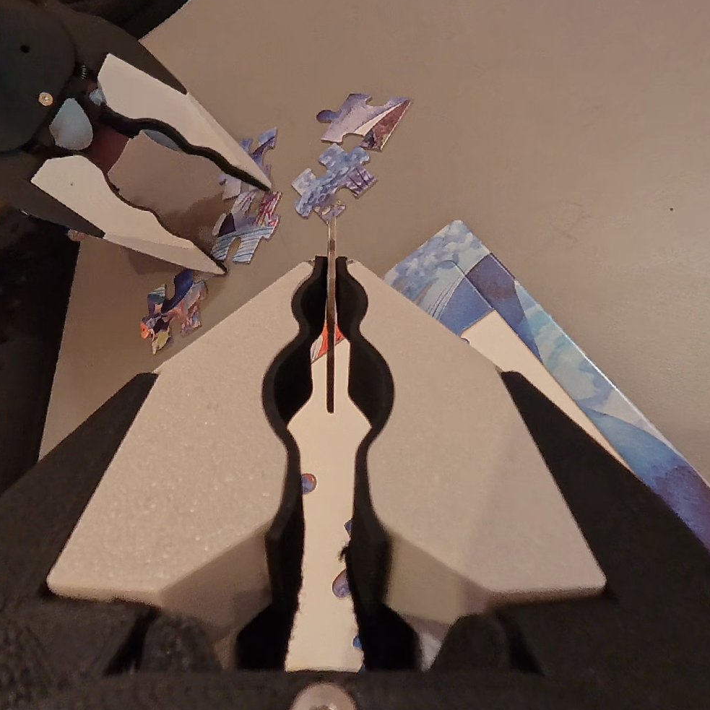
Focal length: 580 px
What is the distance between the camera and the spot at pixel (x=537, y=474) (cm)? About 8.0 centimeters from the camera.
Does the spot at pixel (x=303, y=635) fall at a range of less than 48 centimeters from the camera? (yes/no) yes
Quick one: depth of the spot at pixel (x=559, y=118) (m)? Somewhere near 0.251 meters.
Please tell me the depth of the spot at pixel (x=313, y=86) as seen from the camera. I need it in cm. Depth: 35.2 centimeters.
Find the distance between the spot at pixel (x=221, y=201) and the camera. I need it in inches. Maybe 13.7 inches.
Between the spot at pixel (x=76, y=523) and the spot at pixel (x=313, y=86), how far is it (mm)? My estimate is 340 millimeters.
